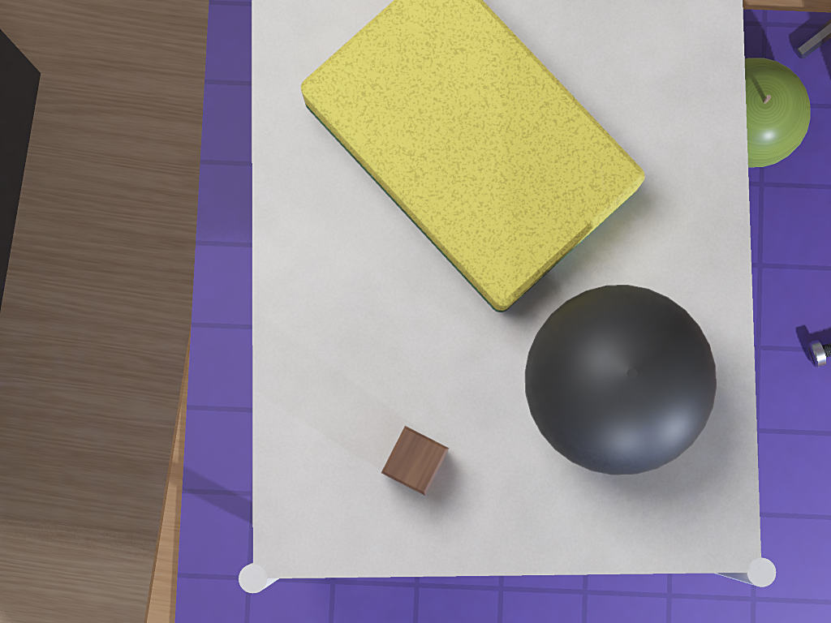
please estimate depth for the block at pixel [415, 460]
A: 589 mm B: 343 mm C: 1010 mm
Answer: A
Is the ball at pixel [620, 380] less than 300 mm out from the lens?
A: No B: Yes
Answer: A
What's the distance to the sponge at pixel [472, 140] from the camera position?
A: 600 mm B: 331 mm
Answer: A
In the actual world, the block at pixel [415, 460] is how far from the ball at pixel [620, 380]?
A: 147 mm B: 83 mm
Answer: B
